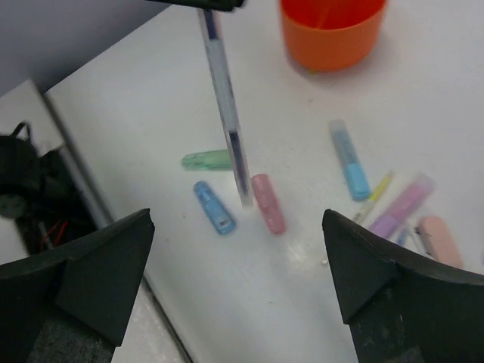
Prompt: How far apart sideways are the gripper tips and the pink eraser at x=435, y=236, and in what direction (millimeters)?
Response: right by 208 mm

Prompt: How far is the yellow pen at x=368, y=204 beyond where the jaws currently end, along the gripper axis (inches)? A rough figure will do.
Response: 5 in

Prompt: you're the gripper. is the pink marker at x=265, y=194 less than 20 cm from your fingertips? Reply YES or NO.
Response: NO

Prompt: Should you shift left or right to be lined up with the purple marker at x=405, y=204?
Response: right

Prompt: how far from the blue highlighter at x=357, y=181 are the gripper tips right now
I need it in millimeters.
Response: 271 mm

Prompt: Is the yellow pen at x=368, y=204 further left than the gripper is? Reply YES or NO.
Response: NO

